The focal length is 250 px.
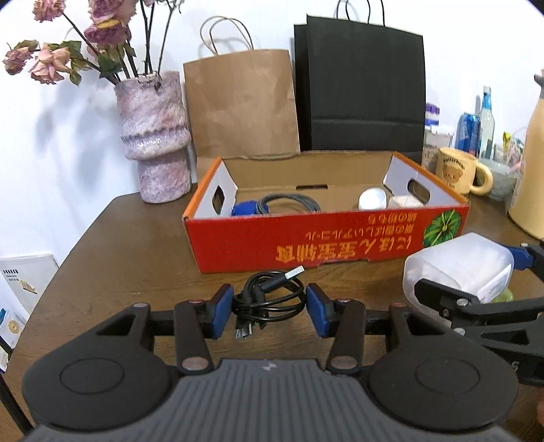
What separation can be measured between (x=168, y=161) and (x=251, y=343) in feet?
1.189

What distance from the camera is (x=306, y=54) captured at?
0.368 metres

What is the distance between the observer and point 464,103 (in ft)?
1.726

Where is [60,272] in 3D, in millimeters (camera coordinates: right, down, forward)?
(-318, 69, 281)

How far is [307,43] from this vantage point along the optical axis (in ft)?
1.151

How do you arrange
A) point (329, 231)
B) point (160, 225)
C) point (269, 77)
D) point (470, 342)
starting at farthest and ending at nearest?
point (269, 77) → point (160, 225) → point (329, 231) → point (470, 342)

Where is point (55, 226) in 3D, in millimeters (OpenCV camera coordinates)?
(-644, -1, 556)

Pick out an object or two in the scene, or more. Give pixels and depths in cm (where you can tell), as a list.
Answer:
- coiled black USB cable (269, 299)
- green bottle (500, 296)
- brown paper bag (241, 105): 43.3 cm
- vase (155, 136): 38.3 cm
- grey cable (289, 204)
- red cardboard box (326, 241): 25.6 cm

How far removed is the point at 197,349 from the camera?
0.066m

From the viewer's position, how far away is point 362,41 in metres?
0.351

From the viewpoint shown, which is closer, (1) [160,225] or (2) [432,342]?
(2) [432,342]

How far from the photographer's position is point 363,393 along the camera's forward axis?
0.046 meters

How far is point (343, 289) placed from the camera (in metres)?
0.246

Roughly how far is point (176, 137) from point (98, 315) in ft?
1.037

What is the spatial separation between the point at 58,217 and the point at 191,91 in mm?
528

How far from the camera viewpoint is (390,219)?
24.3 cm

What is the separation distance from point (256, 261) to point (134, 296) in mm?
144

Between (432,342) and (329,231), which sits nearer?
(432,342)
